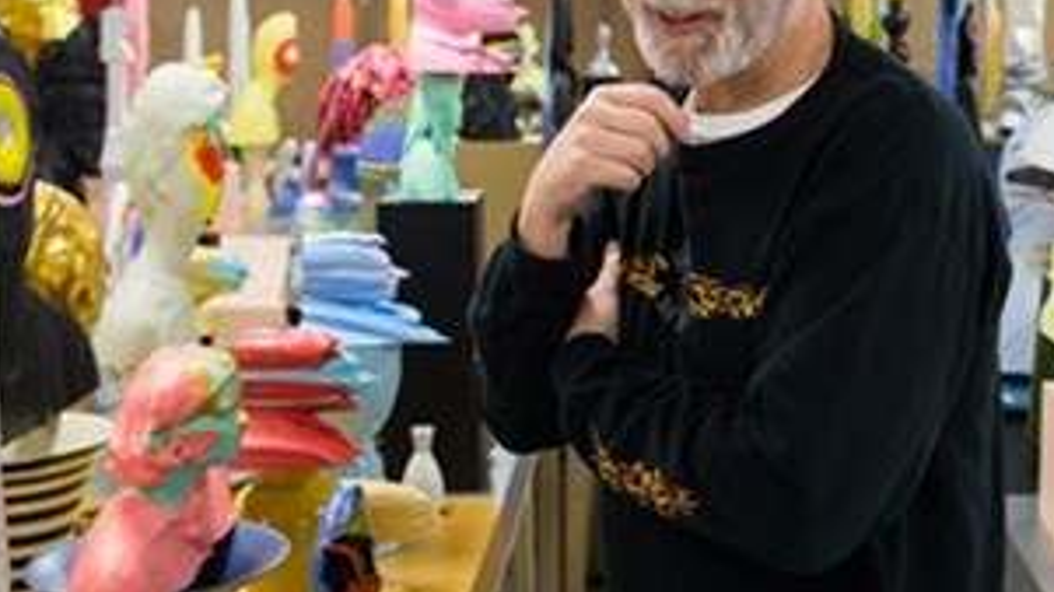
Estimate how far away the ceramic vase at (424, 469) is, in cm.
229.4
